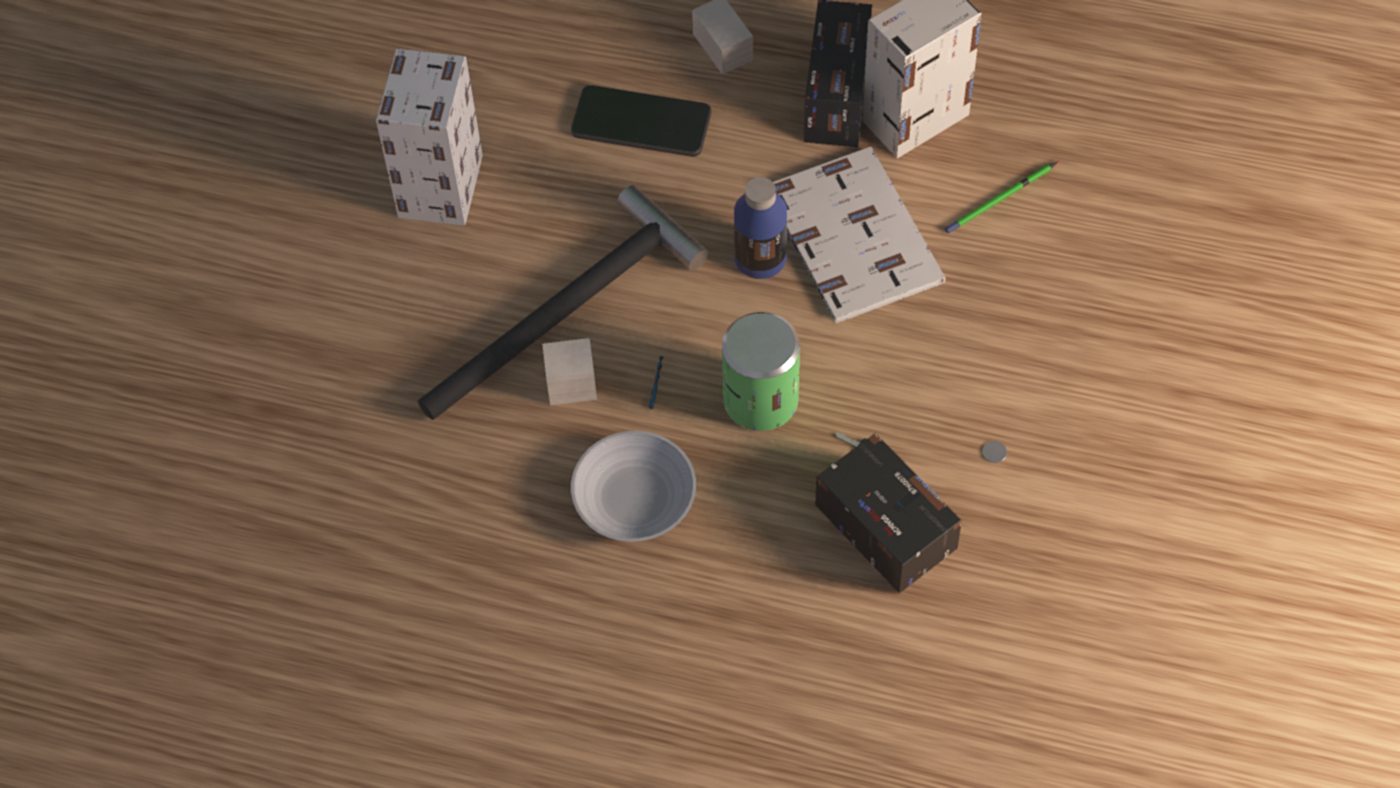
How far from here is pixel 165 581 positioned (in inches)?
91.44

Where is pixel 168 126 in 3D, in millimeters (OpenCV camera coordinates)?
(-566, -285, 2593)

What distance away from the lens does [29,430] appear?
94.85 inches

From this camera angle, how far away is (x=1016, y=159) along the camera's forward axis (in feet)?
8.36

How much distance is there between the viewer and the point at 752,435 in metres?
2.39

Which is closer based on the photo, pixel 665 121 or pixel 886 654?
pixel 886 654

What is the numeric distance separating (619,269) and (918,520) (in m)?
0.42

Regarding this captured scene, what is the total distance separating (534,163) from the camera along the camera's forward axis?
8.394 ft

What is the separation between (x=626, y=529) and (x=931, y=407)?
1.074 feet

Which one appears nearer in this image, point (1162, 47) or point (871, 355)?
point (871, 355)

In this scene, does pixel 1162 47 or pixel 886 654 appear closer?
pixel 886 654

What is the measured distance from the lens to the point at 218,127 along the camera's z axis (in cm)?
259.1

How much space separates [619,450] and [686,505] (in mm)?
93

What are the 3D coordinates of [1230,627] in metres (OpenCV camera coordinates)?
(0.495, 0.218, 2.274)

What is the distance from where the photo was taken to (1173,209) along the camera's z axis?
2512mm

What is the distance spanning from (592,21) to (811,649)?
77.9cm

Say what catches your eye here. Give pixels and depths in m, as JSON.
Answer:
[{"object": "coin", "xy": [994, 452], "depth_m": 2.371}]

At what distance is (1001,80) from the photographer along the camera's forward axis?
2600 millimetres
